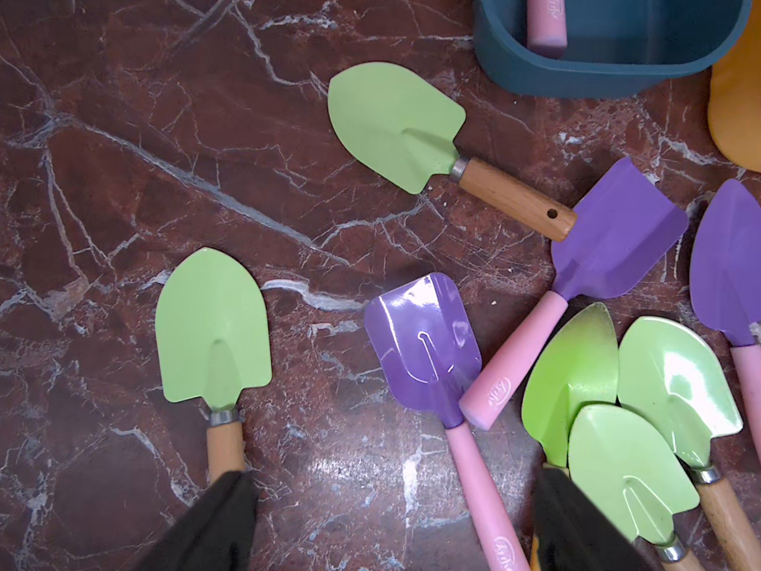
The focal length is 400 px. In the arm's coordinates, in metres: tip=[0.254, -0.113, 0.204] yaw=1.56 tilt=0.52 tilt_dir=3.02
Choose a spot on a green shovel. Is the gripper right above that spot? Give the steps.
Green shovel: pixel (213, 342)
Going straight down, the gripper lands at: (374, 357)
Error right in the picture ≈ -0.112 m
Error up in the picture ≈ 0.010 m
Picture right, in the arm's axes = (cos(yaw), sin(yaw)) = (cos(1.56), sin(1.56)) = (0.011, 1.000)
Picture up, in the arm's axes = (-sin(yaw), cos(yaw)) = (-1.000, 0.011)
Move = error right × picture right + error up × picture up = -0.112 × (0.011, 1.000) + 0.010 × (-1.000, 0.011) = (-0.011, -0.112) m
Target = tip + move = (0.254, -0.113) + (-0.011, -0.112) = (0.243, -0.225) m
Length of the move = √((-0.011)² + (-0.112)²) = 0.113 m
Lined up (within 0.02 m)? 0.113 ≥ 0.02, so no
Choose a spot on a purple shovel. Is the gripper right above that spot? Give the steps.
Purple shovel: pixel (419, 329)
Going straight down, the gripper lands at: (374, 357)
Error right in the picture ≈ 0.031 m
Error up in the picture ≈ 0.017 m
Picture right, in the arm's axes = (cos(yaw), sin(yaw)) = (cos(1.56), sin(1.56)) = (0.011, 1.000)
Picture up, in the arm's axes = (-sin(yaw), cos(yaw)) = (-1.000, 0.011)
Move = error right × picture right + error up × picture up = 0.031 × (0.011, 1.000) + 0.017 × (-1.000, 0.011) = (-0.017, 0.031) m
Target = tip + move = (0.254, -0.113) + (-0.017, 0.031) = (0.237, -0.082) m
Length of the move = √((-0.017)² + 0.031²) = 0.035 m
Lined up (within 0.02 m)? 0.035 ≥ 0.02, so no
